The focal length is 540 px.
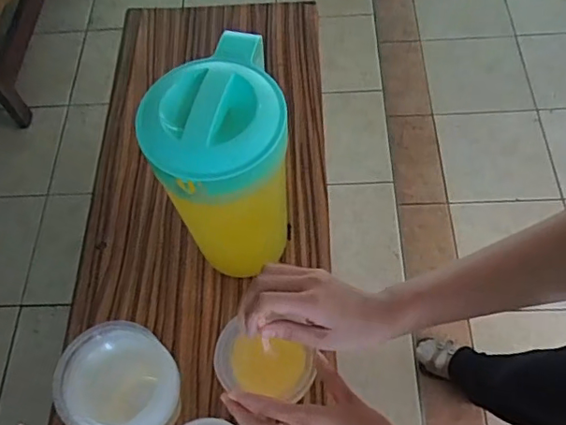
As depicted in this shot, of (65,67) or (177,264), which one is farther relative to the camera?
(65,67)

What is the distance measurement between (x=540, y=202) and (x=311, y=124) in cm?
90.1

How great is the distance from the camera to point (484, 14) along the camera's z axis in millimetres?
1704

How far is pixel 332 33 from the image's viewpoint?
1533 mm

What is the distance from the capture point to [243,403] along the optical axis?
45.7cm

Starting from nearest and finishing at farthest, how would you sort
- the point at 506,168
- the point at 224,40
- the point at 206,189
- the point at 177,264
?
the point at 206,189 → the point at 224,40 → the point at 177,264 → the point at 506,168

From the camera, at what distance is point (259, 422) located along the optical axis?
0.447m

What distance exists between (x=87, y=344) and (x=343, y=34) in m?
1.314

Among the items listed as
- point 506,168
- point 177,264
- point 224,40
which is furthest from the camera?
point 506,168

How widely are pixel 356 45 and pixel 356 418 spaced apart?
130.2cm

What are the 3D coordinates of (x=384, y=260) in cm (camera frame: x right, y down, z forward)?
(23.3, 11.1, 124.7)

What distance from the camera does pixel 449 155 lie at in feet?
4.859

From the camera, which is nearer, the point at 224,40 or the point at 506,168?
the point at 224,40

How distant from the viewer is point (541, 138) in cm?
147.4

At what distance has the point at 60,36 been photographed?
162.3 cm

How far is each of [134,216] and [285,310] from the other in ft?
1.021

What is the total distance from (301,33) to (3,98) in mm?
939

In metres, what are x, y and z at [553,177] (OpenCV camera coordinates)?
(0.705, -0.092, 1.413)

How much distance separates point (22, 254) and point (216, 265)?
0.926 meters

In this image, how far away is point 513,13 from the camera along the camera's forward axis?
169.0cm

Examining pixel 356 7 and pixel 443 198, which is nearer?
pixel 443 198

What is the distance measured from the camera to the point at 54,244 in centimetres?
133.9

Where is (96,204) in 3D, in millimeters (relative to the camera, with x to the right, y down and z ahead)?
(-235, -10, 684)
